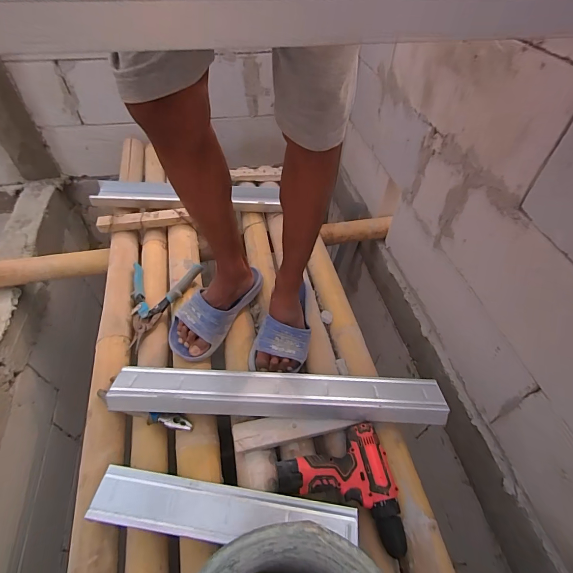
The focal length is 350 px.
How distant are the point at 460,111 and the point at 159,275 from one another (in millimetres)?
764

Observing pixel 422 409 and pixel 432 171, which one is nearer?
pixel 422 409

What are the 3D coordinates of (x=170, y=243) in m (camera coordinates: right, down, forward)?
(-0.312, -0.114, 0.928)

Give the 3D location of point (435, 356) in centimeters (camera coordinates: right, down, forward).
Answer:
(38.0, 17.7, 87.9)

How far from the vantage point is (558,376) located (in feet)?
1.887

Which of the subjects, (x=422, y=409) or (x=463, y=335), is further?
(x=463, y=335)

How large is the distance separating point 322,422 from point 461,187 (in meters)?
0.552

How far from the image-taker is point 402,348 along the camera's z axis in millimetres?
1044

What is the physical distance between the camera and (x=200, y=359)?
0.713 meters

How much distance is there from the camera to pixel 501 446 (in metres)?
0.710

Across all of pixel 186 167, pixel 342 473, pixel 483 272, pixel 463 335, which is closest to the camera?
pixel 186 167

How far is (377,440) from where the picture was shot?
58.9cm

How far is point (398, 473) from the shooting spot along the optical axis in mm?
589

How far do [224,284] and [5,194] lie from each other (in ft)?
3.775

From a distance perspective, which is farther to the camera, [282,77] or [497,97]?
[497,97]

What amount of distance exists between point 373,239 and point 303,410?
2.136ft

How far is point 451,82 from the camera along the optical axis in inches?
27.98

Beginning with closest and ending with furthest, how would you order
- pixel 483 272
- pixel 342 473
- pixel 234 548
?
pixel 234 548
pixel 342 473
pixel 483 272

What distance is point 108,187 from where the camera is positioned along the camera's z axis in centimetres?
99.1

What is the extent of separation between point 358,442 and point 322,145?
0.477 meters

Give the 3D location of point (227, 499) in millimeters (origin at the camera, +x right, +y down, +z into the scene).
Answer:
(-92, 330, 535)

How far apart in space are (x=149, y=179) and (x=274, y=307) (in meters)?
0.721

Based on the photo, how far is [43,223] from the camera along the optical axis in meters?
1.163
